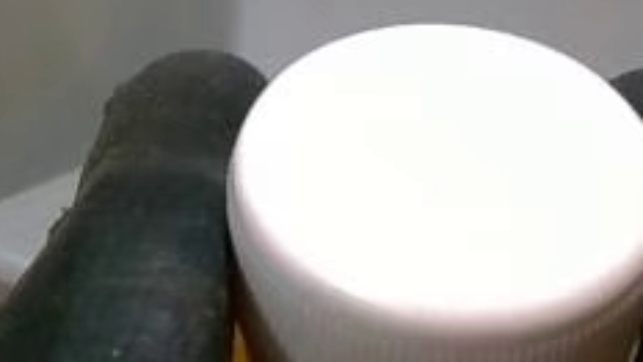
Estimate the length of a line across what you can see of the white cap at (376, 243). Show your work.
Actual size: about 2.6 cm
Endpoints: (227, 204), (640, 314)
Size in the image = sqrt((640 - 227)^2 + (314 - 204)^2) = 427 px
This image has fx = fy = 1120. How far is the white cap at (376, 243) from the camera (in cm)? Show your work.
Distance = focal length * actual size / size in the image = 1120 * 2.6 / 427 = 6.8 cm
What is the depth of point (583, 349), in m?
0.065
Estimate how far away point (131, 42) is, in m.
0.242
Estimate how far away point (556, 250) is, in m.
0.066
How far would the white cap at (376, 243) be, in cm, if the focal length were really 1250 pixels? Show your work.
Distance = focal length * actual size / size in the image = 1250 * 2.6 / 427 = 7.6 cm
